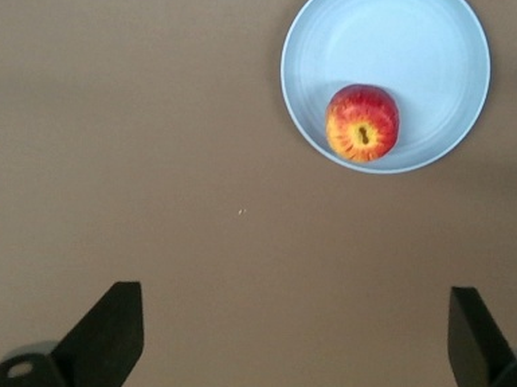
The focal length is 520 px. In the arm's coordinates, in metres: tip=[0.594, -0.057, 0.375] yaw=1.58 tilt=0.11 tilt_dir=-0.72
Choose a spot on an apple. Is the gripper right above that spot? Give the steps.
Apple: pixel (361, 114)
Spot straight below the gripper: (343, 129)
Offset right in the image ≈ 0.017 m
Offset up in the image ≈ 0.014 m
Image right, in the arm's axes = (cos(yaw), sin(yaw)) = (cos(1.58), sin(1.58)) = (-0.009, 1.000)
Image up, in the arm's axes = (-sin(yaw), cos(yaw)) = (-1.000, -0.009)
Move = offset right × image right + offset up × image up = 0.017 × (-0.009, 1.000) + 0.014 × (-1.000, -0.009) = (-0.014, 0.017) m
New position = tip + move = (0.594, -0.057) + (-0.014, 0.017) = (0.580, -0.040) m
Distance to move = √((-0.014)² + 0.017²) = 0.022 m
Lined up (within 0.02 m)? 0.022 ≥ 0.02, so no
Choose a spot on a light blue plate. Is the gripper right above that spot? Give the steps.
Light blue plate: pixel (388, 27)
Spot straight below the gripper: (343, 129)
Offset right in the image ≈ 0.043 m
Offset up in the image ≈ 0.090 m
Image right, in the arm's axes = (cos(yaw), sin(yaw)) = (cos(1.58), sin(1.58)) = (-0.009, 1.000)
Image up, in the arm's axes = (-sin(yaw), cos(yaw)) = (-1.000, -0.009)
Move = offset right × image right + offset up × image up = 0.043 × (-0.009, 1.000) + 0.090 × (-1.000, -0.009) = (-0.090, 0.042) m
New position = tip + move = (0.594, -0.057) + (-0.090, 0.042) = (0.504, -0.015) m
Distance to move = √((-0.090)² + 0.042²) = 0.099 m
Lined up (within 0.02 m)? 0.099 ≥ 0.02, so no
